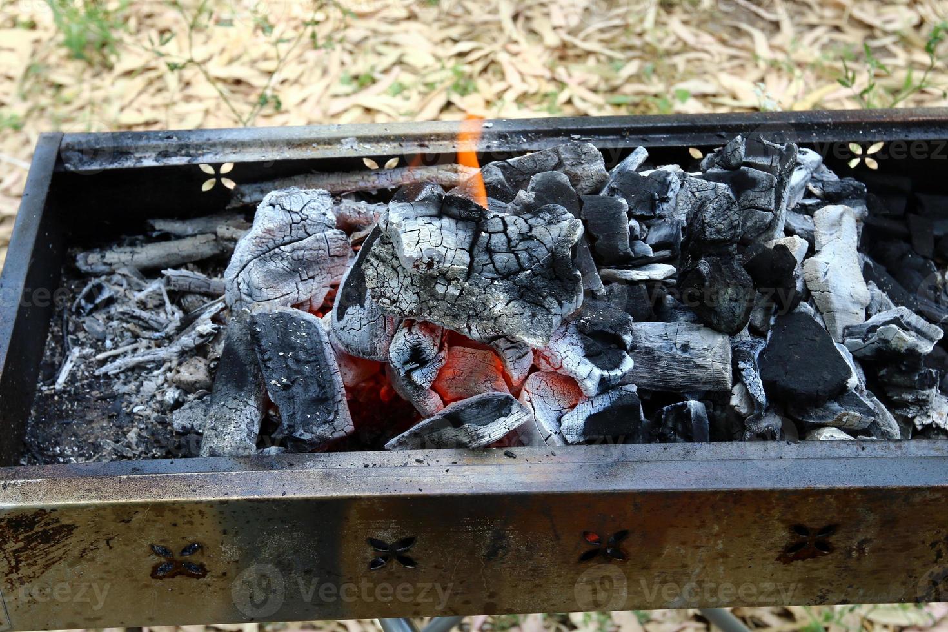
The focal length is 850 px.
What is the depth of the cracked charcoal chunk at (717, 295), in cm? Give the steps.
Edge pixels: (724, 256), (724, 333)
True size ≈ 18.8 cm
Size in pixels = 333 - 256 = 77 px
Distance = focal length · true size / size in pixels = 850 · 18.8 / 77 = 207.5 cm
